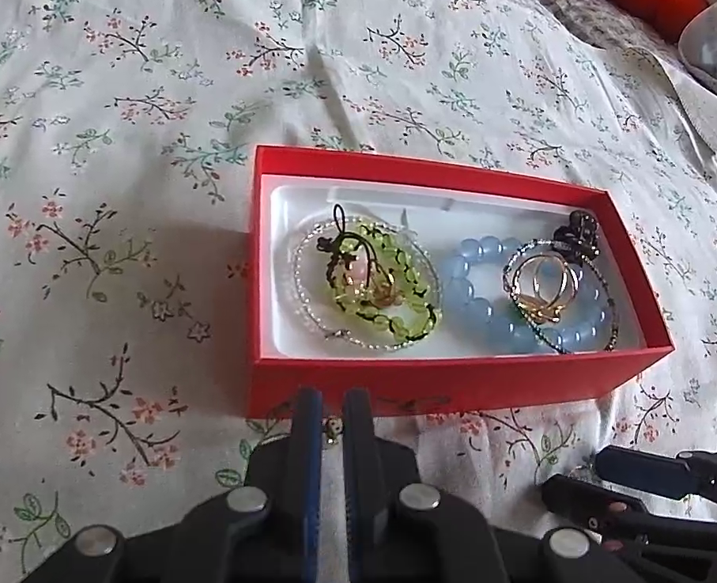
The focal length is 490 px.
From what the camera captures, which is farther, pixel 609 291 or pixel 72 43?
pixel 72 43

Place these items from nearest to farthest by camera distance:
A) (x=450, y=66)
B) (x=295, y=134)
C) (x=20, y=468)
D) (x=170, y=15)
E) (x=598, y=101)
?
(x=20, y=468) < (x=295, y=134) < (x=170, y=15) < (x=450, y=66) < (x=598, y=101)

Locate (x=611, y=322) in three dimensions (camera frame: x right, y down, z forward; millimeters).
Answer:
(114, 14, 198)

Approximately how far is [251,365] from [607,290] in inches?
6.40

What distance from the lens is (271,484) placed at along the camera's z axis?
84mm

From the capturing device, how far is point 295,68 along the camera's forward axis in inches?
12.92

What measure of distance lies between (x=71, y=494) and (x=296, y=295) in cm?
11.1

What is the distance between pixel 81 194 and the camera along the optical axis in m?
0.208

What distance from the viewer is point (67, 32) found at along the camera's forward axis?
28.3 centimetres

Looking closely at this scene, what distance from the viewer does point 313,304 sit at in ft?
0.569

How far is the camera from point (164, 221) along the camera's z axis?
8.21 inches

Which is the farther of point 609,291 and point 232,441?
point 609,291

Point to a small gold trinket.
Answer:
(333, 432)

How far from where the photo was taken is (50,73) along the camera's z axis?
0.264 metres

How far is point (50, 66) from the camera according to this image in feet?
0.884

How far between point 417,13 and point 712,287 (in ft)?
1.104

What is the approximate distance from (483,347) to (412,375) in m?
0.040

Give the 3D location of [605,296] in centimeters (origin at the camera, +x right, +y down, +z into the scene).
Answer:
(11.3, 0.3, 20.4)
